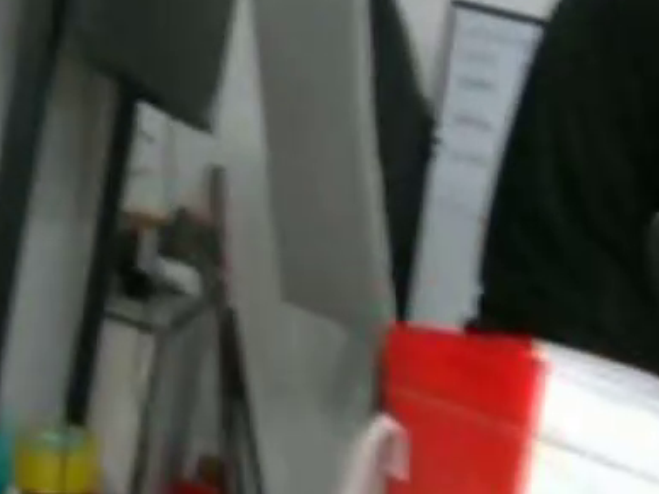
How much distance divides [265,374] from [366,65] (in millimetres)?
1454

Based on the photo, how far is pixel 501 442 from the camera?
14.89 inches

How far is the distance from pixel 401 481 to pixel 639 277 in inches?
26.21

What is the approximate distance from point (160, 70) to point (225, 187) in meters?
1.792

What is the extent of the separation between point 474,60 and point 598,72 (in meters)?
1.751

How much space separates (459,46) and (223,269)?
37.32 inches

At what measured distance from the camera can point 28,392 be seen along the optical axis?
1284 mm

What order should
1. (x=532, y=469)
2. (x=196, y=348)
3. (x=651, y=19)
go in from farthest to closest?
(x=196, y=348), (x=651, y=19), (x=532, y=469)

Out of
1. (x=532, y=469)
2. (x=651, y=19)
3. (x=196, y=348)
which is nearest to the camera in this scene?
(x=532, y=469)

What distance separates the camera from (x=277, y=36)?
191.4 cm

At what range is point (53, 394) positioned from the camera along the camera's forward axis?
1.437 m

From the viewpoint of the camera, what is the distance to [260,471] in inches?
114.11

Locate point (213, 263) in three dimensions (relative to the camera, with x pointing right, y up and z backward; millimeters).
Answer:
(-381, -41, -2632)

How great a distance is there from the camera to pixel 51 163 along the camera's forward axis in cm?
120.5

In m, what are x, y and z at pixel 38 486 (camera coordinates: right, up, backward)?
(-0.384, -0.237, -1.050)

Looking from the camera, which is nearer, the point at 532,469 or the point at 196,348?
the point at 532,469

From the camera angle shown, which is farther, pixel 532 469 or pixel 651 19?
pixel 651 19

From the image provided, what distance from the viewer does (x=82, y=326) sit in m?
1.509

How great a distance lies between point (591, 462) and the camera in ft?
1.192

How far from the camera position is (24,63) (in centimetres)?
98.1

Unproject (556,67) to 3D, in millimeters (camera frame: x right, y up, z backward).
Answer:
(279, 170, -1067)

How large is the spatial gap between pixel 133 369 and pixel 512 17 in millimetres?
1541
